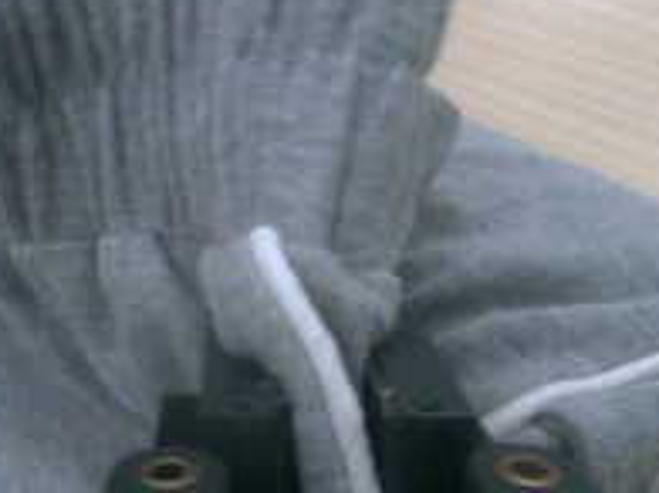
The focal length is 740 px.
Measured from the camera, the farther of the white piping at pixel 315,356 and the spot at pixel 441,275 is the spot at pixel 441,275.
Seen from the camera, the spot at pixel 528,379 lies at a depth of 10cm.
The spot at pixel 376,464 has a depth from the camera of 8cm.
As far as I can tell, the spot at pixel 89,79 is 12cm from the camera.
Seen from the camera, the spot at pixel 18,251 lies at a depth of 14cm.
The camera sees the spot at pixel 569,102 at a depth of 24cm.
The camera sees the spot at pixel 363,1 at a depth of 11cm.
